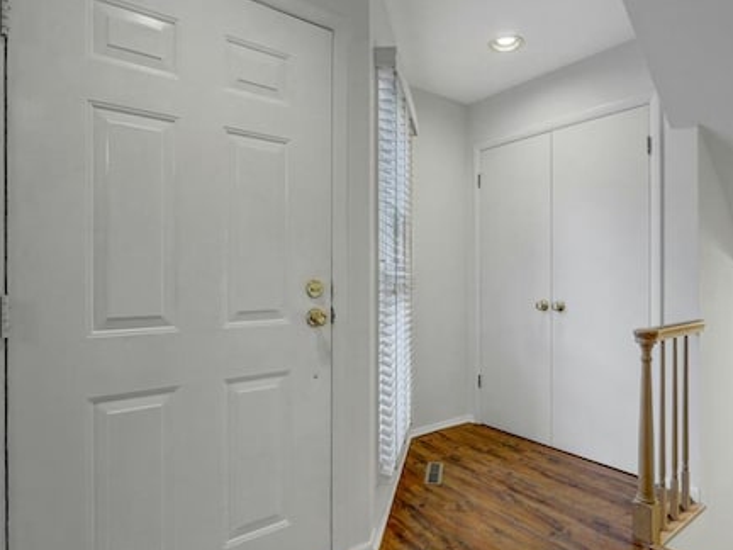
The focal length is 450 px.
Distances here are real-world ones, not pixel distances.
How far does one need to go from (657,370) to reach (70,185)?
2.57 metres

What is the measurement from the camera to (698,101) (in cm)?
193

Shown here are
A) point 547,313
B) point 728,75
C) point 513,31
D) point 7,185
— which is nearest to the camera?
point 7,185

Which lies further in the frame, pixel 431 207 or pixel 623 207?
pixel 431 207

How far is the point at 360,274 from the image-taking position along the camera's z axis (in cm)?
176

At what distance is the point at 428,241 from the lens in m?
3.13

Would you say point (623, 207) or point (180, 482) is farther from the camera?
point (623, 207)

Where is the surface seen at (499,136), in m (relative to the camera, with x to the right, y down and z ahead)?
(0.96, -0.98, 3.09)

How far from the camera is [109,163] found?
134cm

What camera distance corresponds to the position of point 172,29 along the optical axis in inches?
55.9

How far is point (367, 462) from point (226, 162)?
123 centimetres

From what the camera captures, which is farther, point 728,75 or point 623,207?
point 623,207

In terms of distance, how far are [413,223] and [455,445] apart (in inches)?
58.8

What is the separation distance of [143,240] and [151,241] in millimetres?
21

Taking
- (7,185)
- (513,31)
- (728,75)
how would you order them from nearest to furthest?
1. (7,185)
2. (728,75)
3. (513,31)

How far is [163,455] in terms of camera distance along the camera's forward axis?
4.61 ft

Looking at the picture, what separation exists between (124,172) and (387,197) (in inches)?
42.8

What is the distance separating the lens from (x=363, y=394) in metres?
1.78

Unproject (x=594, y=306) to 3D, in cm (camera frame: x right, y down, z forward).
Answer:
(136, 19, 251)

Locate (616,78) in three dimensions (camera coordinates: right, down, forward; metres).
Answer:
(1.41, -1.10, 2.37)

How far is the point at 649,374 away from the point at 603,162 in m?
1.28

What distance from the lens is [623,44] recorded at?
232 centimetres

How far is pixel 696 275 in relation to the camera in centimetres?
200
